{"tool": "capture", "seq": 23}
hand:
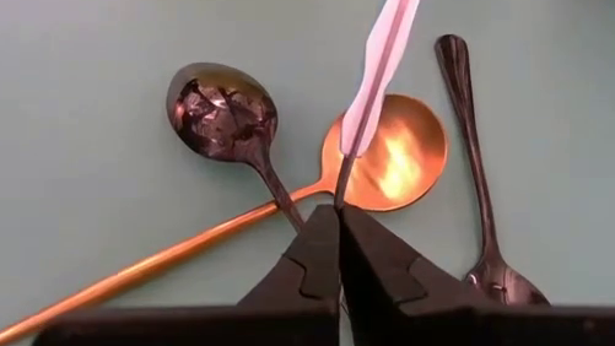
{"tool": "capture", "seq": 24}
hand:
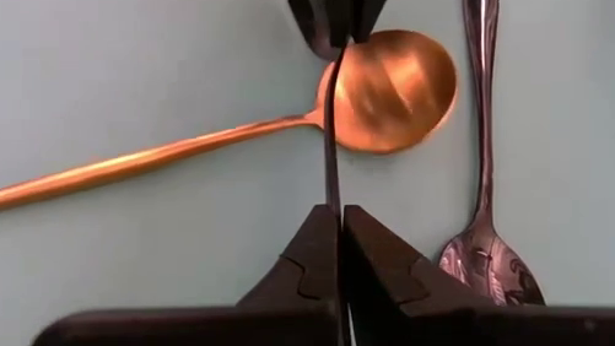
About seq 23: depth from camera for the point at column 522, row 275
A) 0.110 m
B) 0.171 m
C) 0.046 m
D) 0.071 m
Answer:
B) 0.171 m
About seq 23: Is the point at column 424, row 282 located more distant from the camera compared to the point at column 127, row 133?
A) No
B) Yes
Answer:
A) No
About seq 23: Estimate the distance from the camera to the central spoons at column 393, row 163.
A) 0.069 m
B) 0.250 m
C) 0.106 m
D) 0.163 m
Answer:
D) 0.163 m
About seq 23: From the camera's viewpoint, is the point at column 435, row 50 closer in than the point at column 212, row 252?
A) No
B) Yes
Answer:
A) No
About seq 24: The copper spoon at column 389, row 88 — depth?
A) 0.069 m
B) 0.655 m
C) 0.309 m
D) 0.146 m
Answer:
D) 0.146 m
